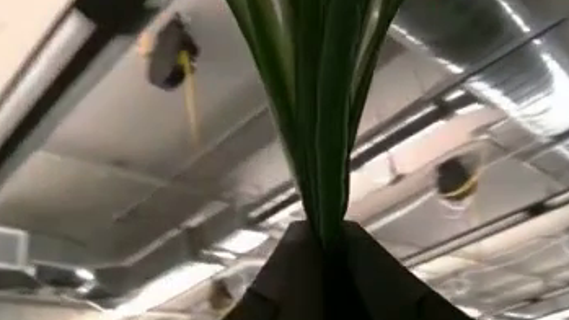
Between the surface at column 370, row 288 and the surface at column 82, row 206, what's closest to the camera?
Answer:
the surface at column 370, row 288
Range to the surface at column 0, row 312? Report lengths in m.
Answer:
4.13 meters
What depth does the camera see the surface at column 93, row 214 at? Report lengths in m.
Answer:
3.70 meters
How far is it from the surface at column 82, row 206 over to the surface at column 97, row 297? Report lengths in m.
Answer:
1.03 meters
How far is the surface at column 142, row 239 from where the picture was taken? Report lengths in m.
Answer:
4.16 meters
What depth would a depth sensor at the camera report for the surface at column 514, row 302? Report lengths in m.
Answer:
4.24 meters
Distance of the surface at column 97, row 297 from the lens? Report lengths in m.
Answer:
4.20 meters
